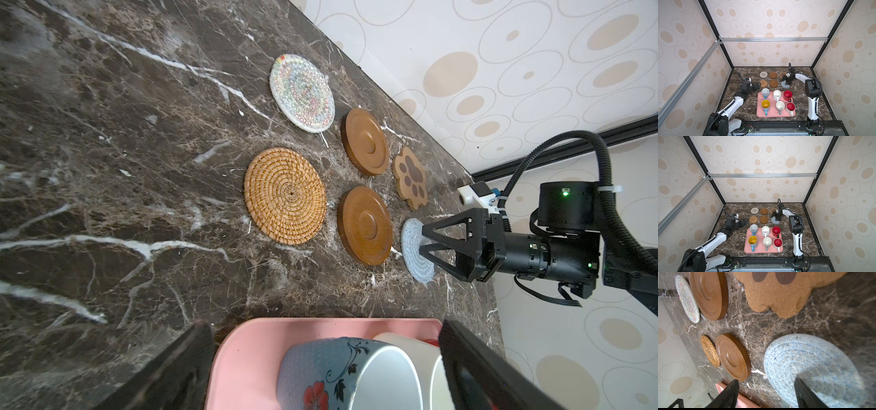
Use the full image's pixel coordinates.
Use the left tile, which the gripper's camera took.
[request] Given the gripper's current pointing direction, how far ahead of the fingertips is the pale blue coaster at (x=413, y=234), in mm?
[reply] 275mm
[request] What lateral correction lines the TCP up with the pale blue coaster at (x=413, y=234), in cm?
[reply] 15.7cm right
